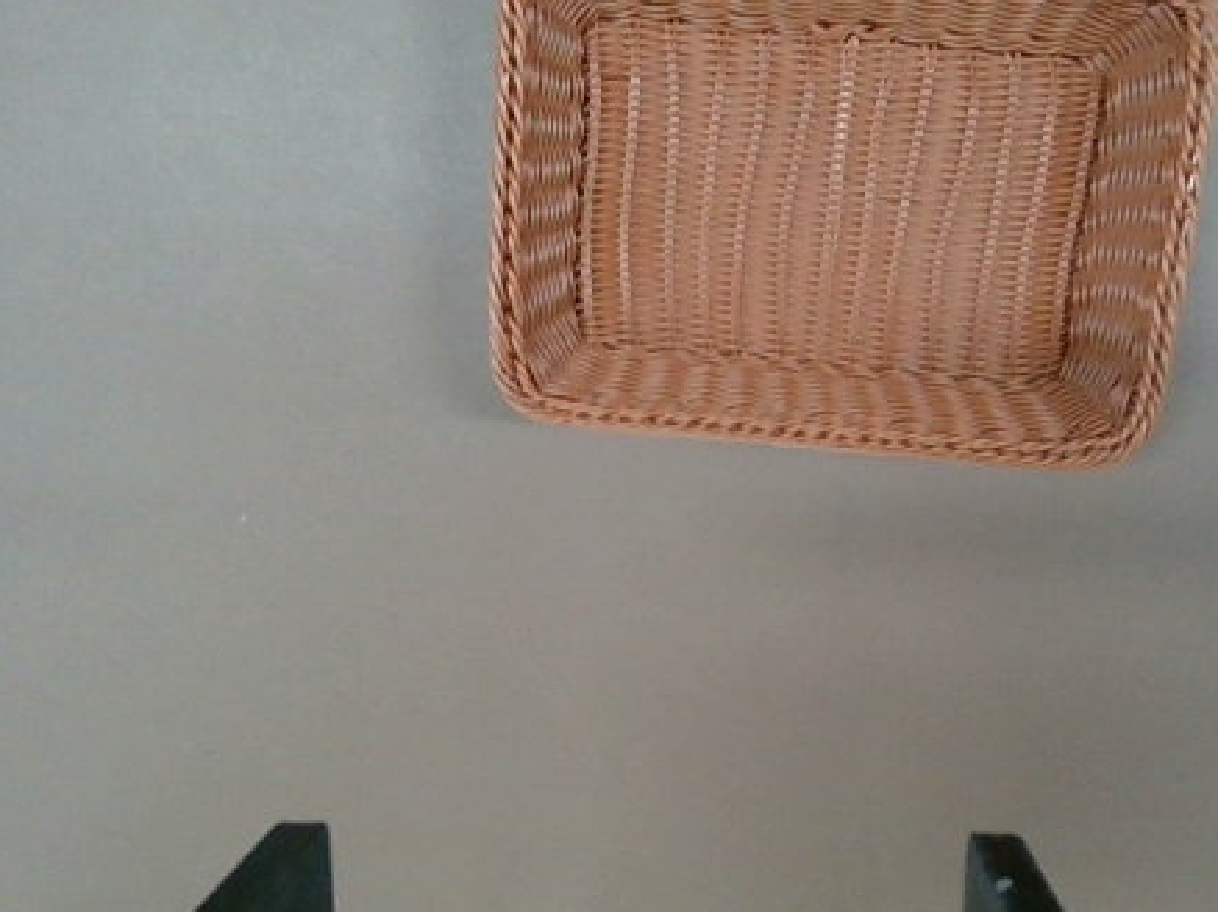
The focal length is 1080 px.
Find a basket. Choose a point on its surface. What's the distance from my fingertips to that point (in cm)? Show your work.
Where the fingertips would meet: pixel (650, 892), depth: about 16.4 cm
Basket: pixel (841, 187), depth: about 58.3 cm
Ahead = object depth - fingertip depth = 58.3 - 16.4 = 41.9 cm
Right of the fingertips: about 7.7 cm
Down from the fingertips: about -22.3 cm
Total distance = sqrt(ahead^2 + right^2 + down^2) = sqrt(41.9^2 + 7.7^2 + (-22.3)^2) = 48.1 cm
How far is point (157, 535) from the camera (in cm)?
62.9
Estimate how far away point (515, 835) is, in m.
0.679
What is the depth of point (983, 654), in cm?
65.3
